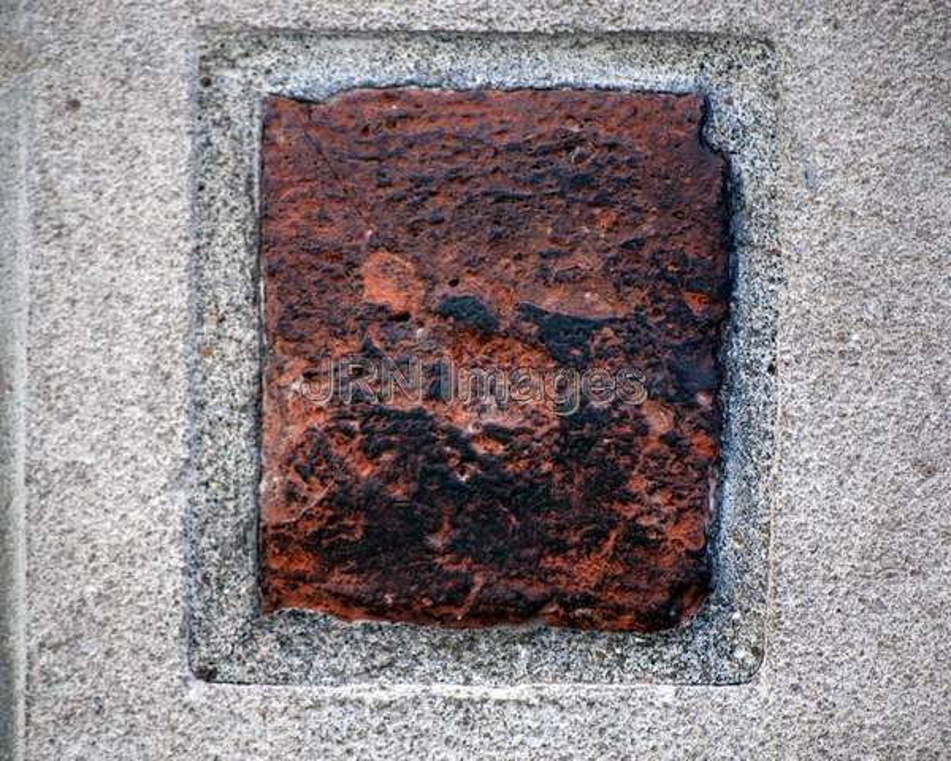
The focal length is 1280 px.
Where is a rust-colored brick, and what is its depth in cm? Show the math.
Pixel: (504, 298)
Endpoints: (485, 622), (495, 94)
Apparent span = sqrt((495 - 485)**2 + (622 - 94)**2) = 528 px
Actual span ~ 20.0 cm
Depth = focal length * actual span / apparent span = 1280 * 20.0 / 528 = 48.5 cm
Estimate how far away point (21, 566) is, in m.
0.495
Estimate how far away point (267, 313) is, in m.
0.483
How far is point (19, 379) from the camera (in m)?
0.496
